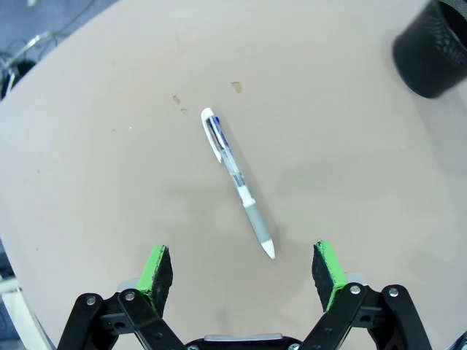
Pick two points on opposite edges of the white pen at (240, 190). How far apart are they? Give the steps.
Real size ≈ 14.5 cm
Opposite edges: (204, 108), (270, 257)
Size in pixels = √((270 − 204)² + (257 − 108)²) = 163 px
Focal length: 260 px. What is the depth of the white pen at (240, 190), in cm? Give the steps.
Depth = focal length × real size ÷ size in pixels = 260 × 14.5 ÷ 163 = 23.1 cm
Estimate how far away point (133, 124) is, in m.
0.240
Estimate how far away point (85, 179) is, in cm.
24.4
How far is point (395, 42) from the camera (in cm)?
21.4
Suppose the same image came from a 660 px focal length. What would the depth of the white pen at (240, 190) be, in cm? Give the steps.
Depth = focal length × real size ÷ size in pixels = 660 × 14.5 ÷ 163 = 58.7 cm
